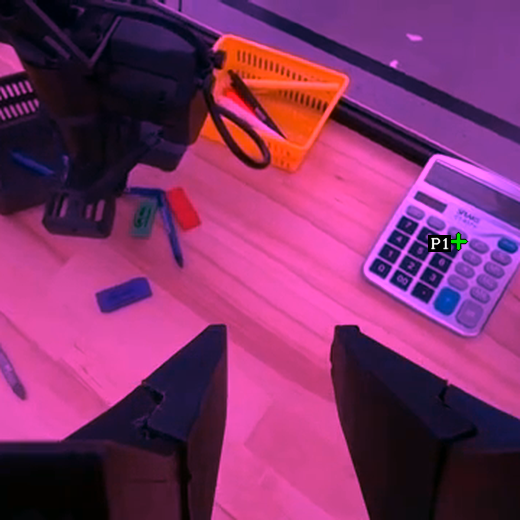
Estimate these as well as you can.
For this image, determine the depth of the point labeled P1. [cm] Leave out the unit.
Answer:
43.8
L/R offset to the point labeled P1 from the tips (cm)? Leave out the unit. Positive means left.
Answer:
-19.4
